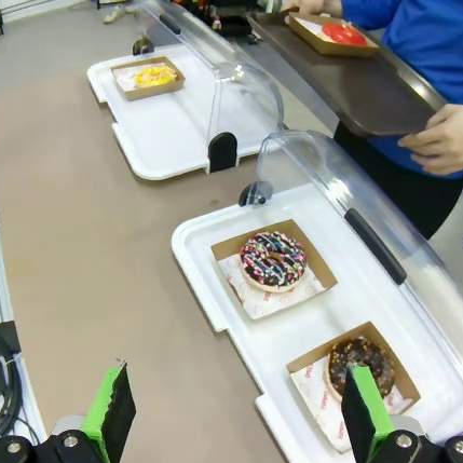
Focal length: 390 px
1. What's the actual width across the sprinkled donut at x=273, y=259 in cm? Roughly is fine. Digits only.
9
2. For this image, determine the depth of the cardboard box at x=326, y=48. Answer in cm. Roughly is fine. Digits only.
59
